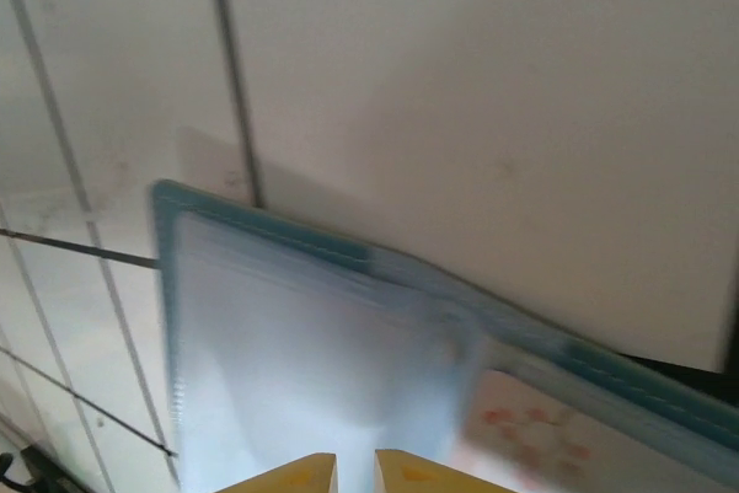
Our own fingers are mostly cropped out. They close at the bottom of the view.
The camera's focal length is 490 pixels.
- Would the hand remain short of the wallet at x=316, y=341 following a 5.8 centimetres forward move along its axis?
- No.
